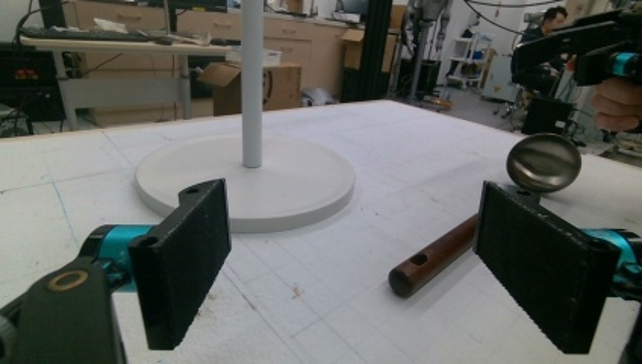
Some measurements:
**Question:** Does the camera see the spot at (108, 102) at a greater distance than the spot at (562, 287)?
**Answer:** Yes

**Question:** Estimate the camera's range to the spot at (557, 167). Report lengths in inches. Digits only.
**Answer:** 14.2

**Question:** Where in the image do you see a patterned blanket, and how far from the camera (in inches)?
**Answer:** Not in view

